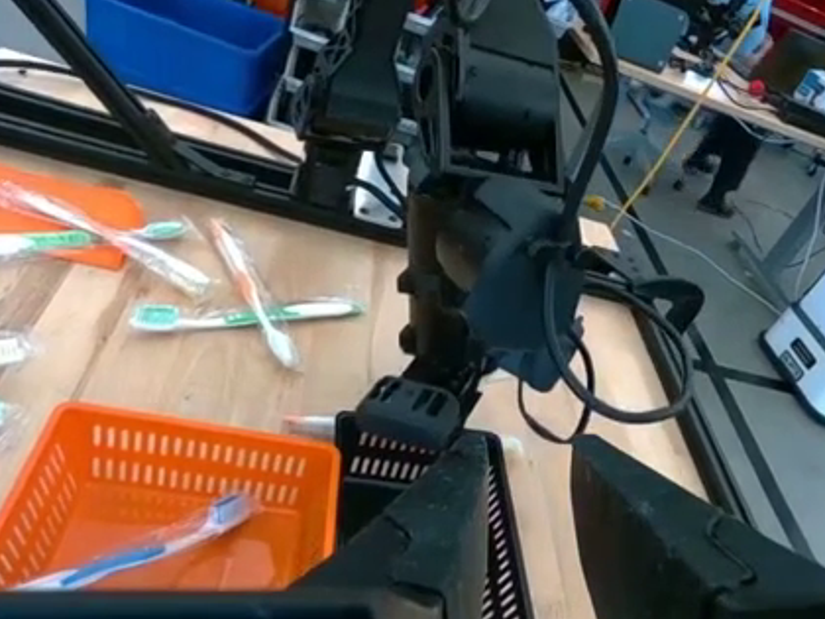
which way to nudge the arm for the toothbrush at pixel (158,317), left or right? It's left for the toothbrush at pixel (158,317).
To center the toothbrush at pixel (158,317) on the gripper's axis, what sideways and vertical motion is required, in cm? Aligning the claw with the toothbrush at pixel (158,317) in gripper coordinates takes 23.9 centimeters to the left and 8.6 centimeters down.
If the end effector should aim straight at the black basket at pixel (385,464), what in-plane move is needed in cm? Shift 6.3 centimeters to the left and 16.4 centimeters down.
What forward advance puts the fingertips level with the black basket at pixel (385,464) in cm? The black basket at pixel (385,464): 27.4 centimeters.
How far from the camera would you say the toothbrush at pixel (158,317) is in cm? Maybe 47.0 centimeters.
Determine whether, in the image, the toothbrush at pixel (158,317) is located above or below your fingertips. The toothbrush at pixel (158,317) appears above the fingertips in the image.
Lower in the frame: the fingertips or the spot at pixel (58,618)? In the frame, the spot at pixel (58,618) appears lower than the fingertips.
